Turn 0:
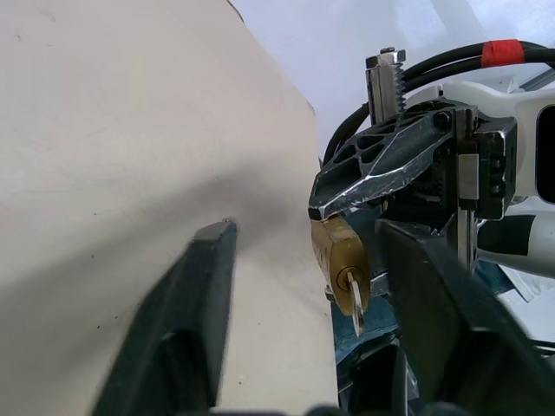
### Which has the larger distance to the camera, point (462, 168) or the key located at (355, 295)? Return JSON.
{"result": "point (462, 168)"}

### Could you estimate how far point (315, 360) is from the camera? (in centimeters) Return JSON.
{"result_cm": 26.5}

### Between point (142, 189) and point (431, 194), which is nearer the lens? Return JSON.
{"result": "point (431, 194)"}

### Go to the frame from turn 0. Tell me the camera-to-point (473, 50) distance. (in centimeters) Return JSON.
{"result_cm": 15.3}

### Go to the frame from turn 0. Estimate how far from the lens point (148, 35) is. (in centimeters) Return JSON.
{"result_cm": 30.8}

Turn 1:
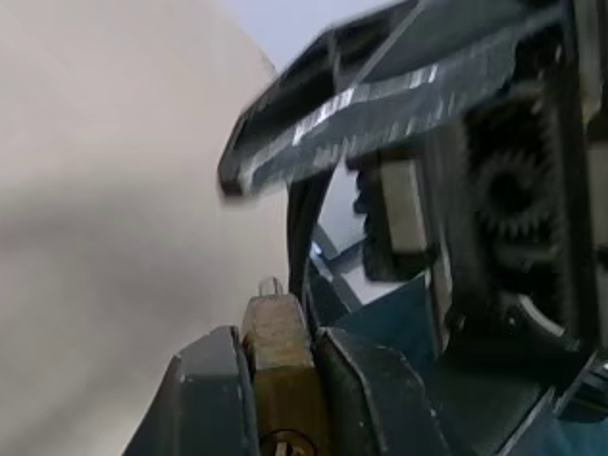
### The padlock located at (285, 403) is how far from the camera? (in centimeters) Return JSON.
{"result_cm": 8.8}

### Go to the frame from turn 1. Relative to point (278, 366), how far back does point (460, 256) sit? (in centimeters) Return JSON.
{"result_cm": 6.7}

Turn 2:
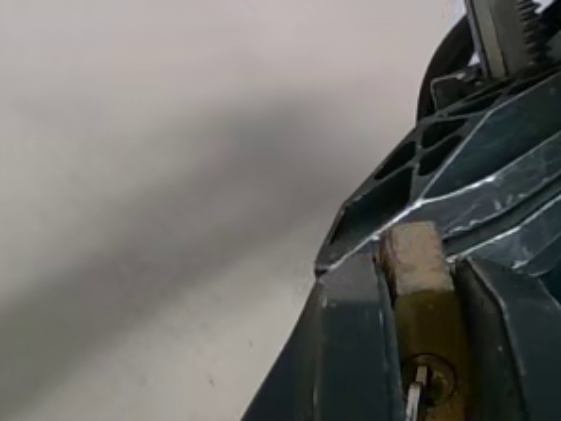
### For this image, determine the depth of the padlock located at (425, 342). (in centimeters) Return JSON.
{"result_cm": 8.8}

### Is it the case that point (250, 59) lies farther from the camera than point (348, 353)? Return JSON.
{"result": true}

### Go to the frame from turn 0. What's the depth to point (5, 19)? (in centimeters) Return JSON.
{"result_cm": 19.2}

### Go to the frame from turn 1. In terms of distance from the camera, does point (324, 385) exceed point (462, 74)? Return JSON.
{"result": false}

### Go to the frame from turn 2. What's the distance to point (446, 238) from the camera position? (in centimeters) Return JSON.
{"result_cm": 11.8}

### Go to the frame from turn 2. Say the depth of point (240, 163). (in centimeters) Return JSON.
{"result_cm": 28.0}

